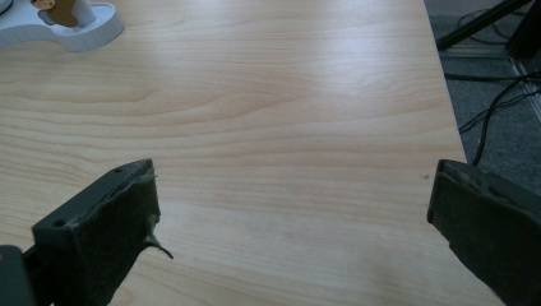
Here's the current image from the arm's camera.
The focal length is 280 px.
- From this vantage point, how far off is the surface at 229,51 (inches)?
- about 9.0 inches
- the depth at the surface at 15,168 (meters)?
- about 0.177 meters
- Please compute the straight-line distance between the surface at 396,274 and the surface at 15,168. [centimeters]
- about 23.0 centimeters
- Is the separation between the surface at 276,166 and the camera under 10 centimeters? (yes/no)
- no
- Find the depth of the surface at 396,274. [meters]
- about 0.118 meters
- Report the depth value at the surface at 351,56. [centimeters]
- about 20.7 centimeters
